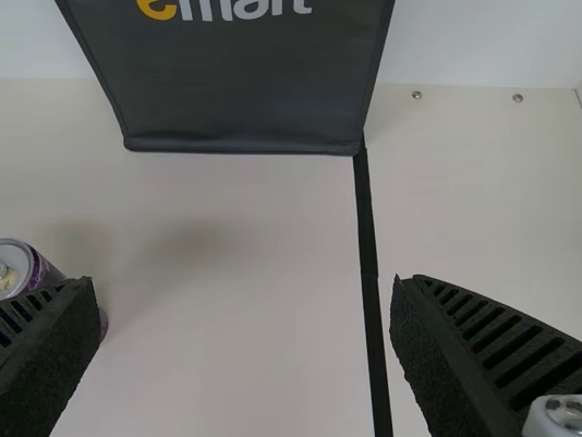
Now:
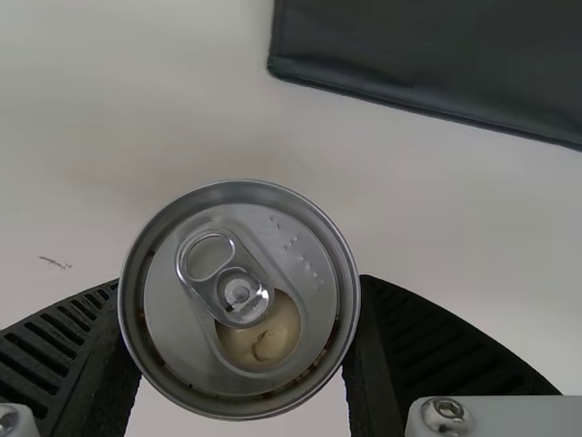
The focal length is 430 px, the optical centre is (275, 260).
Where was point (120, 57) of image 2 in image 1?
[29, 158]
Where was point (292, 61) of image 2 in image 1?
[139, 138]
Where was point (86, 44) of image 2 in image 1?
[5, 155]
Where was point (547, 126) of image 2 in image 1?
[311, 145]
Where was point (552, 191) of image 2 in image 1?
[321, 183]
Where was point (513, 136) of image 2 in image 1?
[293, 155]
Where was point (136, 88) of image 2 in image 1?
[41, 175]
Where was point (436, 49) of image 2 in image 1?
[215, 114]
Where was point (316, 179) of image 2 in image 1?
[165, 207]
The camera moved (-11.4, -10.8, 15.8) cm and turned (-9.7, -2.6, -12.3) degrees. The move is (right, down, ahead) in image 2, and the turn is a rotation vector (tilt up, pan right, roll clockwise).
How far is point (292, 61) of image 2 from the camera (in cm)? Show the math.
Same point in image 1: (139, 138)
Lens distortion: small
With the camera's turn undone = (139, 138) rotated by (9.7, 2.6, 12.3) degrees = (190, 31)
Shift in x = 190 - 292 = -102 px
Pixels from centre = 190 - 275 = -85 px
Depth = (focal length · move right - pixels from centre · move ahead) / shift = (430 · (-11.4) - (-85) · 15.8) / (-102) = (-4902 - (-1343)) / (-102) = -3559 / (-102) = 34.9 cm
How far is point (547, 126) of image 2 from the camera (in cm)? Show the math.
Same point in image 1: (311, 145)
Lens distortion: small
With the camera's turn undone = (311, 145) rotated by (9.7, 2.6, 12.3) degrees = (367, 76)
Shift in x = 367 - 547 = -180 px
Pixels from centre = 367 - 275 = 92 px
Depth = (focal length · move right - pixels from centre · move ahead) / shift = (430 · (-11.4) - 92 · 15.8) / (-180) = (-4902 - 1453.6) / (-180) = -6355.6 / (-180) = 35.3 cm
